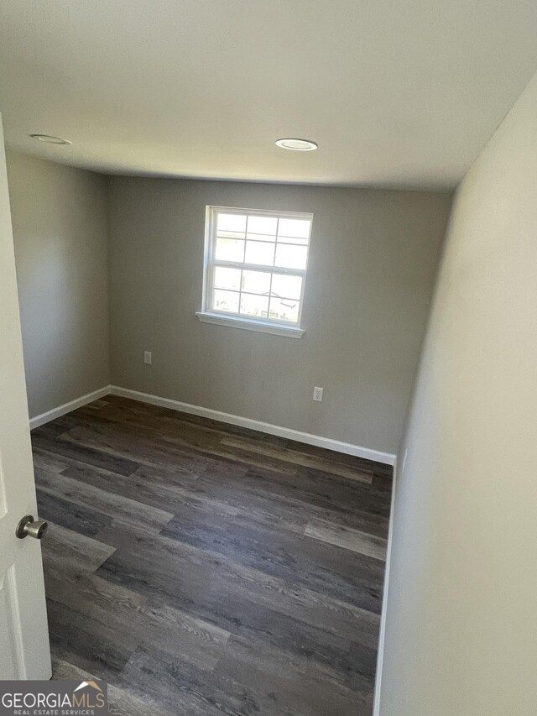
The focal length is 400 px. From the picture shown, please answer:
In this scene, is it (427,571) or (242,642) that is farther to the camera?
(242,642)

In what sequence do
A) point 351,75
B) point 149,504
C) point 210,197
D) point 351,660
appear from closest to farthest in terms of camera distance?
point 351,75 → point 351,660 → point 149,504 → point 210,197

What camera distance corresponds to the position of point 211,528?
7.96 feet

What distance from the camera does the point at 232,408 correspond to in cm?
367

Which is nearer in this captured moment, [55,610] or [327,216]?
[55,610]

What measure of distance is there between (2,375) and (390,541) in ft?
7.11

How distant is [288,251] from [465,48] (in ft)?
8.12

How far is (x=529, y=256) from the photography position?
2.13 feet

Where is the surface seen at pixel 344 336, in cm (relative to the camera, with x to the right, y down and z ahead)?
(59, -17, 313)

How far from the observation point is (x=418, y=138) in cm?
137

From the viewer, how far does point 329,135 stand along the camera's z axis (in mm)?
1408

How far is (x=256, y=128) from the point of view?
4.62 feet

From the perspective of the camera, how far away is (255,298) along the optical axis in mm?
3398

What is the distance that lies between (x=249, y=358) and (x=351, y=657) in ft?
7.30

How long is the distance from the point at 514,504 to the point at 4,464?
1.23 meters

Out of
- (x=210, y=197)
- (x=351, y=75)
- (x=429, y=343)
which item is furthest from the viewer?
(x=210, y=197)

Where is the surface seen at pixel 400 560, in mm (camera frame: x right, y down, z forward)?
(535, 819, 1620)

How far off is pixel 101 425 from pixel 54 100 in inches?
105

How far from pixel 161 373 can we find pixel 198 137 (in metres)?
2.56

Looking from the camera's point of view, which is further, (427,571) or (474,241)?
(474,241)

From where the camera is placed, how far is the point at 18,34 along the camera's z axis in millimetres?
877

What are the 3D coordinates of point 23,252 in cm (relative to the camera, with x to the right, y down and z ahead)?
(-179, -77, 292)

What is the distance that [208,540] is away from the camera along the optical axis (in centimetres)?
233
